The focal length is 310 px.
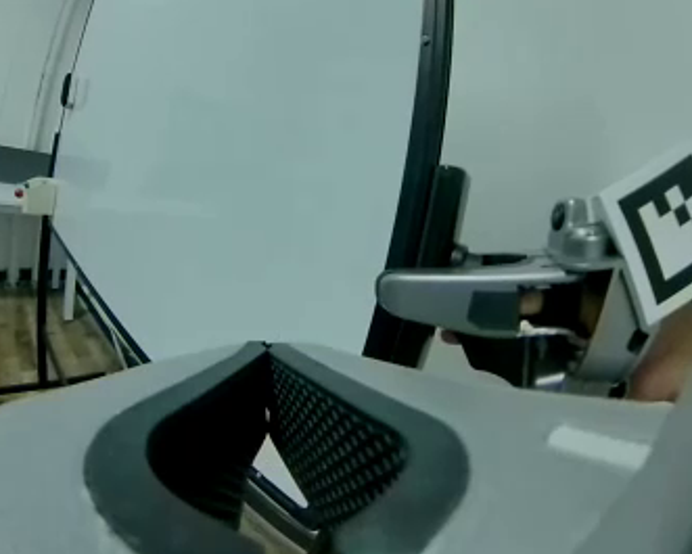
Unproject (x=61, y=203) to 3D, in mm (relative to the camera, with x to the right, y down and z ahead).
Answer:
(-821, -170, 673)

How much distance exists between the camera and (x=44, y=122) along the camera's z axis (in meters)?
1.41

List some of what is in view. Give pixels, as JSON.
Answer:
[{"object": "whiteboard", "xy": [243, 122]}]

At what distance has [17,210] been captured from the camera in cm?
113.0

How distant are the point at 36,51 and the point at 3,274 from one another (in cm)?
172.3

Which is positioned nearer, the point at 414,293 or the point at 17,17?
the point at 414,293

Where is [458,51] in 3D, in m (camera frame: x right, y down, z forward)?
(0.301, -0.514, 0.639)

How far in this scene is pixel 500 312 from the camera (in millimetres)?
172

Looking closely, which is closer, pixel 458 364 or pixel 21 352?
pixel 458 364

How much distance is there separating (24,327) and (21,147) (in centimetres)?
128.3

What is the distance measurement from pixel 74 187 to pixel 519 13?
1.19m

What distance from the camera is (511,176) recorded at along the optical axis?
25.41 inches

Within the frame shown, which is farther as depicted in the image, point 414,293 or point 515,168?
point 515,168

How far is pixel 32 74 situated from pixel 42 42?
261mm

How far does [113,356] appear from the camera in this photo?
151.9 centimetres

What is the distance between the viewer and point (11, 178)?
4.192ft

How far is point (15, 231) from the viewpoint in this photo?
1.48 metres

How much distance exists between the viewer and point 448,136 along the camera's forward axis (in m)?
0.69
